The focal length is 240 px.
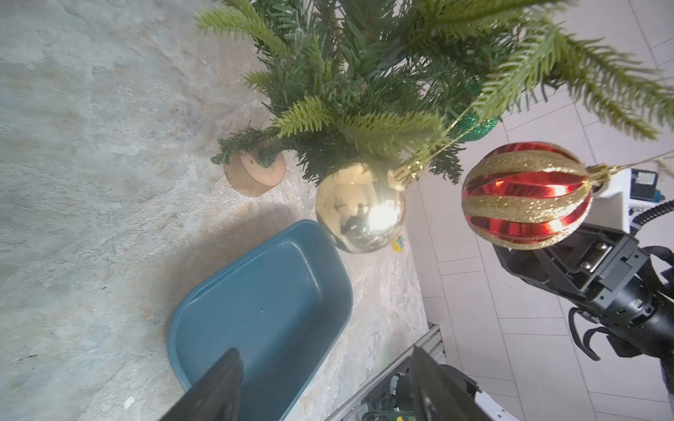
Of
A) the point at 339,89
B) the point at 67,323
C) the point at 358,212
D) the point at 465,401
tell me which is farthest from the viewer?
the point at 67,323

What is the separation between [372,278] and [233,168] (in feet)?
1.234

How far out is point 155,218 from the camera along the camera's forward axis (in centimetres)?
26.4

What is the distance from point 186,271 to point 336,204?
228 millimetres

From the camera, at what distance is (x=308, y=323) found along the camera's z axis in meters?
0.376

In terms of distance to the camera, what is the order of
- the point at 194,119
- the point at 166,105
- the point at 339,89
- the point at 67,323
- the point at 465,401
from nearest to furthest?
the point at 465,401 → the point at 339,89 → the point at 67,323 → the point at 166,105 → the point at 194,119

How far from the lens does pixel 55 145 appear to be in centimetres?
21.9

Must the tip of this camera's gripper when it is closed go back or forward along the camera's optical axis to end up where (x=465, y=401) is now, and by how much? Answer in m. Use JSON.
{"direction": "back", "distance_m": 0.032}

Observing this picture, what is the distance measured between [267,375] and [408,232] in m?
0.639

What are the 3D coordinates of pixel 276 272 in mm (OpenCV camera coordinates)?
(-79, 73, 358)

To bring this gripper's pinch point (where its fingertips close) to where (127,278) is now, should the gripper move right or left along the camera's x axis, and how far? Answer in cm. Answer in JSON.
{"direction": "left", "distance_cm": 20.1}

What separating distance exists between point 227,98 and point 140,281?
10.72 inches

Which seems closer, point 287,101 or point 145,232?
point 287,101

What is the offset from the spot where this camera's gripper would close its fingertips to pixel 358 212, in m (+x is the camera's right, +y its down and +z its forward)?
(0.017, -0.055, 0.037)

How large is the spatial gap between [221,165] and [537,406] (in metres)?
0.903

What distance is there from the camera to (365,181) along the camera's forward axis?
132mm

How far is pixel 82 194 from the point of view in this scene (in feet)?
0.738

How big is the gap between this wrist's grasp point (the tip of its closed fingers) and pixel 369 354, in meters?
0.436

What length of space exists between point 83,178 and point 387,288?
1.824 feet

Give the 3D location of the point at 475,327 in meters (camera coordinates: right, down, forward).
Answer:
(0.433, 0.292, 0.686)

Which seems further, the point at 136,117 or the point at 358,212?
the point at 136,117

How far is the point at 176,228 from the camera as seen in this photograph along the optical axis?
27.6cm

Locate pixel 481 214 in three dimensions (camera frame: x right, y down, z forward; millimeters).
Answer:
(112, -4, 170)

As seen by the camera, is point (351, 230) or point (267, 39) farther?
point (267, 39)

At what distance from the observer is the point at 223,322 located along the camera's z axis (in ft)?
0.949

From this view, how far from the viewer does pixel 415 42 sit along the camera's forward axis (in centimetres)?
16.3

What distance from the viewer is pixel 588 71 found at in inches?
4.48
